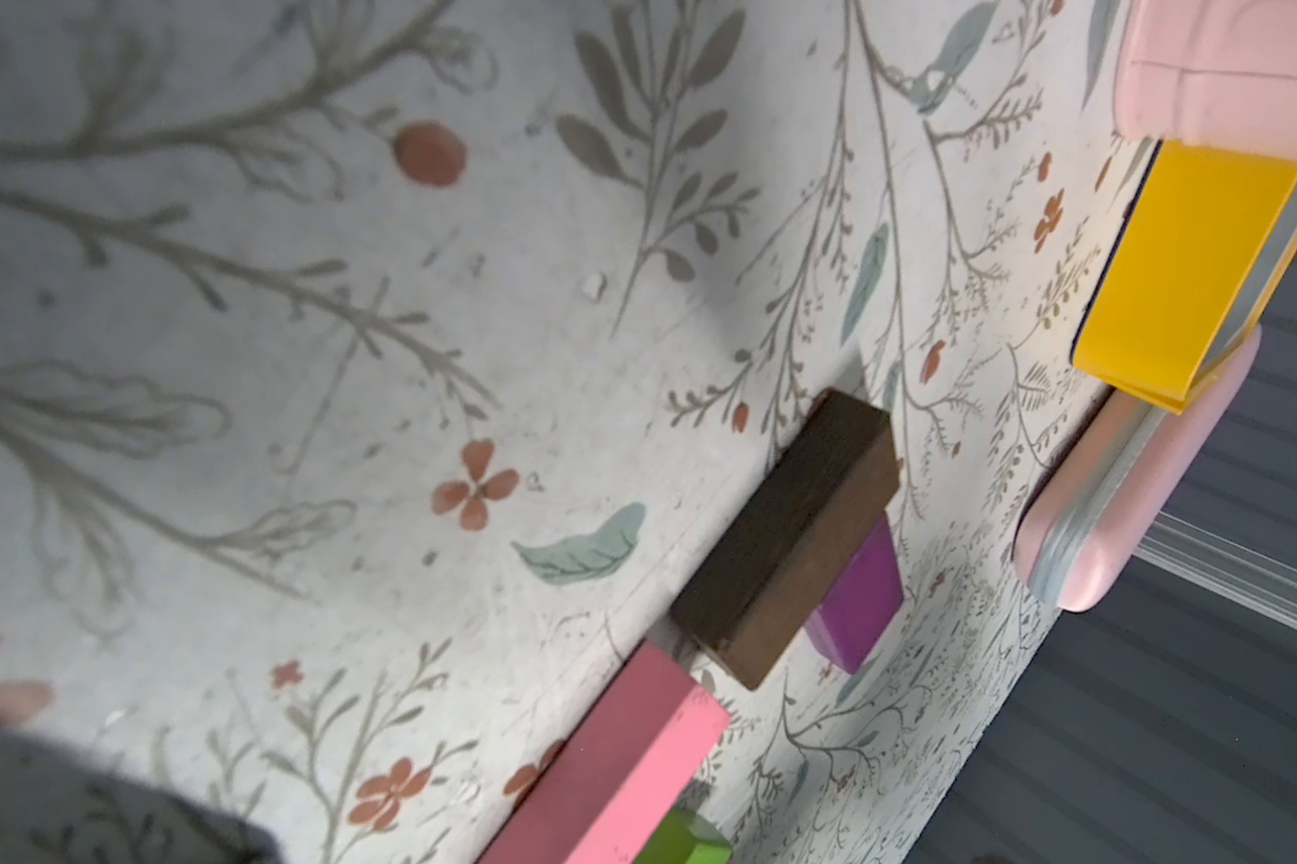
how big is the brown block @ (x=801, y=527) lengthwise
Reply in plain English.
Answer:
I'd guess 0.060 m.
